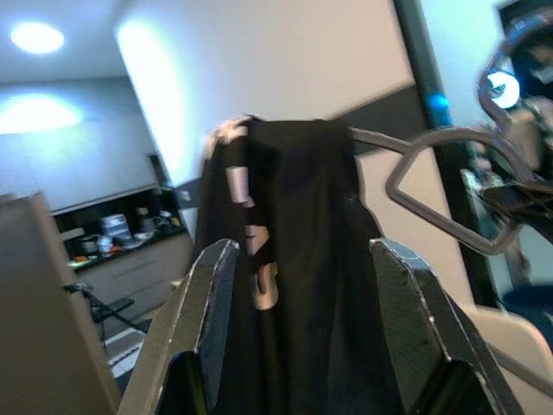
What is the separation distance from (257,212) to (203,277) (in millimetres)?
144

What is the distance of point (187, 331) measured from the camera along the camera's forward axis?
6.9cm

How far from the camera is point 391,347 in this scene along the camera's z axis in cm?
8.6

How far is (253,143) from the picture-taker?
0.23m

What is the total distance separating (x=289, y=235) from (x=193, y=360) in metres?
0.15

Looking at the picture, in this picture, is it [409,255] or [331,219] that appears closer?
[409,255]

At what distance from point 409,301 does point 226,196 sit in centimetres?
15.8

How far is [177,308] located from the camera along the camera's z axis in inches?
2.93

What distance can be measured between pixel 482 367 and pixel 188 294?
6.0 cm

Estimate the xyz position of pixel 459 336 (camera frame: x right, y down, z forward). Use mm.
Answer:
(36, 26, 68)

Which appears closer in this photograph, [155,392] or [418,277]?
[155,392]

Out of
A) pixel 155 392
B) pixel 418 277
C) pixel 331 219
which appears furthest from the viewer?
pixel 331 219

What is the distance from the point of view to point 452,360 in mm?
65

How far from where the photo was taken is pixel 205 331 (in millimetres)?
70

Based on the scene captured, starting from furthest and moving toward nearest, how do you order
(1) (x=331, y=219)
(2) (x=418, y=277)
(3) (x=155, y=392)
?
(1) (x=331, y=219) > (2) (x=418, y=277) > (3) (x=155, y=392)

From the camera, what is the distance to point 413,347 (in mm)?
76

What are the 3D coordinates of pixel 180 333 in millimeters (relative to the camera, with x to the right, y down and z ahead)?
(-19, 25, 68)

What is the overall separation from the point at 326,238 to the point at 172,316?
0.480 feet

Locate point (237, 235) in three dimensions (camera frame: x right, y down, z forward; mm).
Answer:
(-25, 18, 216)

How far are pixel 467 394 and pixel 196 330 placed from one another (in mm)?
53

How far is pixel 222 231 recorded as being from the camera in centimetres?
21.8

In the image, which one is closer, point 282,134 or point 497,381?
point 497,381

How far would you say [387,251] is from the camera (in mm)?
94
